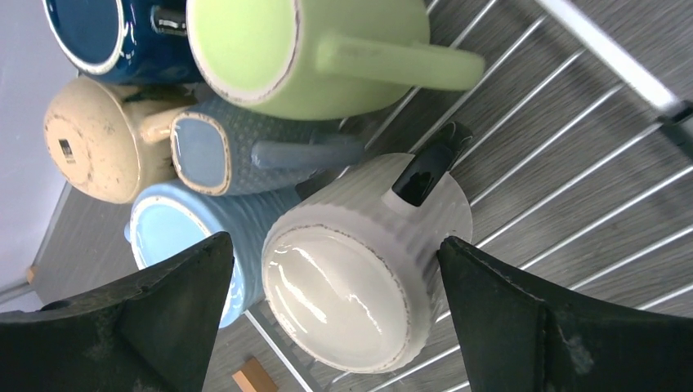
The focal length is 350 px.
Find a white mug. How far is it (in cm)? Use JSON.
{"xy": [352, 283], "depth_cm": 14.0}
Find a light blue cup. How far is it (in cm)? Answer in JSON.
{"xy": [246, 153], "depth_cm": 17.6}
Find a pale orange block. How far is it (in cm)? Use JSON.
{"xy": [253, 373], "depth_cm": 41.9}
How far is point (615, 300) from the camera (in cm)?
22.3
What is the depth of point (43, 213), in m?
0.601
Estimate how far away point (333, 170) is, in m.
0.290
